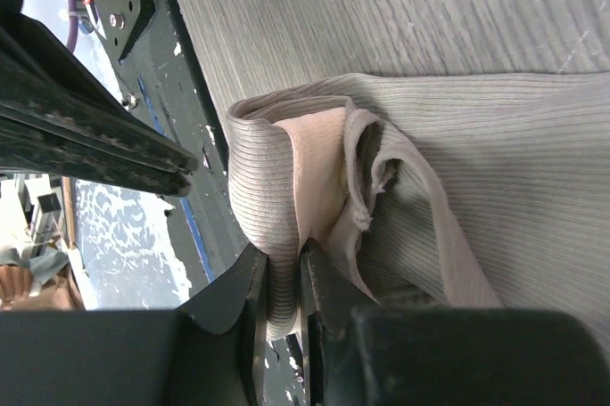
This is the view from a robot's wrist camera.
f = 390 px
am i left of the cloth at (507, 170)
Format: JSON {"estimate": true}
